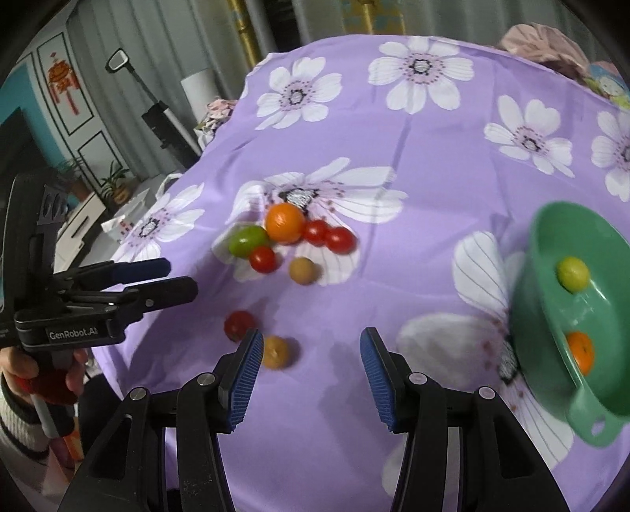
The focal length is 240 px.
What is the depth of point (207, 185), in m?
0.382
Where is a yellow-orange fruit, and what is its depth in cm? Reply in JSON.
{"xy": [277, 351], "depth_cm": 17.2}
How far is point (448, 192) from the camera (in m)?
0.247
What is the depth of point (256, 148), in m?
0.443
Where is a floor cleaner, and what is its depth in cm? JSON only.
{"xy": [165, 122], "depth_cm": 93.7}
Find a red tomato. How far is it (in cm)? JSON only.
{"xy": [239, 325], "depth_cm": 19.2}
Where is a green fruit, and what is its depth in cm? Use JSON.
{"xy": [248, 239], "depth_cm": 24.3}
